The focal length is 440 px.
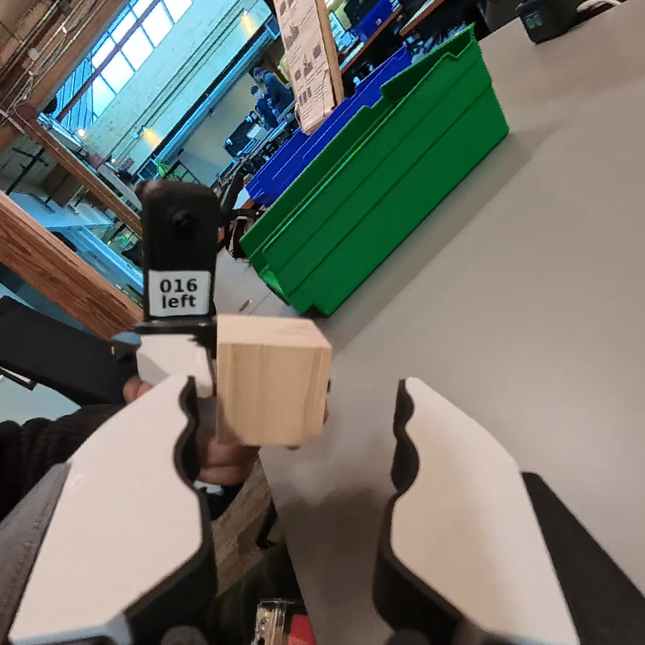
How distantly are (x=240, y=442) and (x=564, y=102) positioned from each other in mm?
470

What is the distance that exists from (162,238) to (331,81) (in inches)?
39.31

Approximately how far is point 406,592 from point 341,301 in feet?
1.41

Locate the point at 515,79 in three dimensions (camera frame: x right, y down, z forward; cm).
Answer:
(23.4, -28.8, 63.0)

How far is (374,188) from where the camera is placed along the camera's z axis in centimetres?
47.0

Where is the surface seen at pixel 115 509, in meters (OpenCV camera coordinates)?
(-0.038, 0.034, 0.073)

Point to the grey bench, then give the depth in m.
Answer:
[626, 332], 0.218 m

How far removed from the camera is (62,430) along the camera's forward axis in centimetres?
37.3

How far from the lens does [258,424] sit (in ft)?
0.48

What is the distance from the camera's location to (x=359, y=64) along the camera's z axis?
14.813 ft

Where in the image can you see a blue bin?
[319,144]

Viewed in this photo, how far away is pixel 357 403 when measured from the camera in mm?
329

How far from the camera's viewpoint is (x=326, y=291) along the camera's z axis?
482 mm

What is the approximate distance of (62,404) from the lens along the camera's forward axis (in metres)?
4.54

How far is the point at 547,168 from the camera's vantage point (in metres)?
0.40
